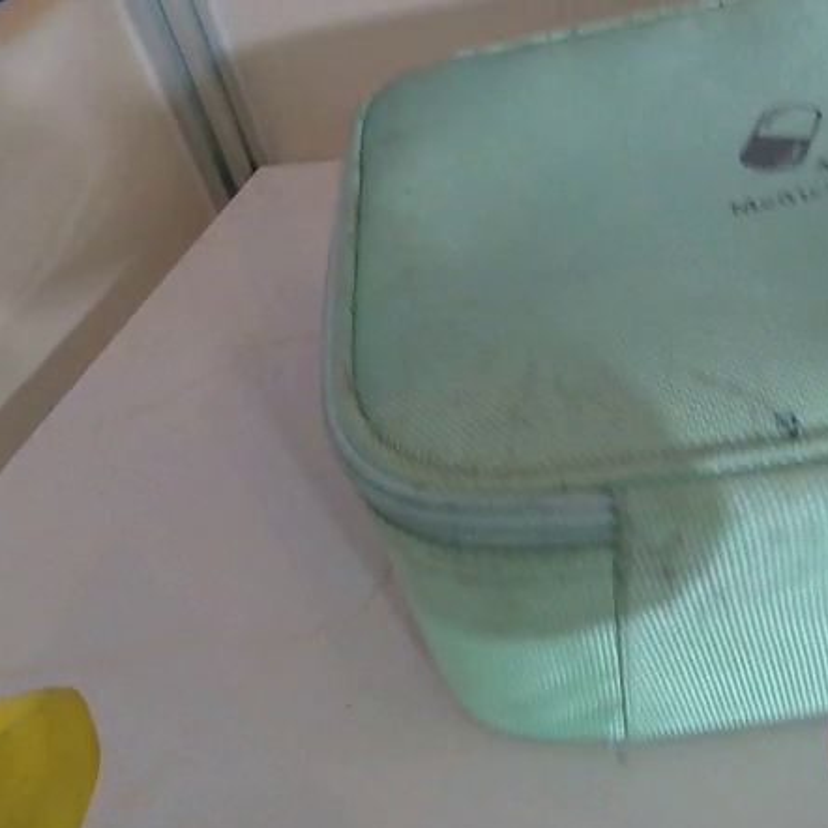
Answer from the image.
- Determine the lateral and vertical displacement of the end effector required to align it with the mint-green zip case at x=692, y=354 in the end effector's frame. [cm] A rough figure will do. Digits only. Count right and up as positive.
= 4, 3
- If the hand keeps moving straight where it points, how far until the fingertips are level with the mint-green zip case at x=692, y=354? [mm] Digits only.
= 64
